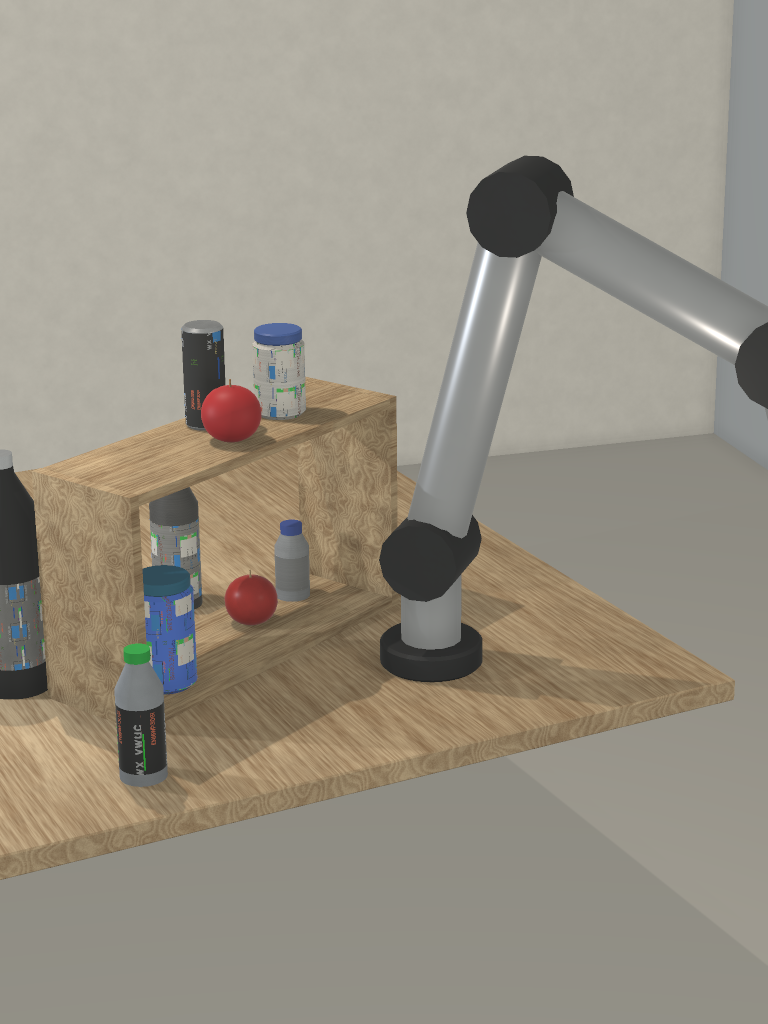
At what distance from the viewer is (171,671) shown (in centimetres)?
253.4

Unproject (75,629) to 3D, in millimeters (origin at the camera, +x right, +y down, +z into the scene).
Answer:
(-377, 144, 2505)

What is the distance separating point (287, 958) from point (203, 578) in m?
0.987

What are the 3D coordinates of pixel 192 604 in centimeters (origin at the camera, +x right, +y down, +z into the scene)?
(-23.7, 11.4, 253.6)

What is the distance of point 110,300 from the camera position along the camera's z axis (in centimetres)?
578.7

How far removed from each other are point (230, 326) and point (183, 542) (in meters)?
3.168

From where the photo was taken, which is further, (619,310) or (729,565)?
(619,310)

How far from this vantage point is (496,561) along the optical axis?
9.850 ft

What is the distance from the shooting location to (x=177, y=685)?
2.544 m

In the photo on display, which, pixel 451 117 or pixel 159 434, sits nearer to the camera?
pixel 159 434

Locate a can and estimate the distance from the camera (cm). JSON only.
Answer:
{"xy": [201, 366], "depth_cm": 258.4}

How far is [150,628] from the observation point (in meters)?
2.514

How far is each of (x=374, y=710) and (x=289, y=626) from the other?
0.855 ft

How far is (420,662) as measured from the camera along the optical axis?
259.7 cm

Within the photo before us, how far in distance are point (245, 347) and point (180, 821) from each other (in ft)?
12.294

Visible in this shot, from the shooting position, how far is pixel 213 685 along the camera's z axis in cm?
257.4

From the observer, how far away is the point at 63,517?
2.460m

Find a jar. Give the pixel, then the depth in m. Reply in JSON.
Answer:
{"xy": [170, 626], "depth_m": 2.514}

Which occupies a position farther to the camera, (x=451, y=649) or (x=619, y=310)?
(x=619, y=310)
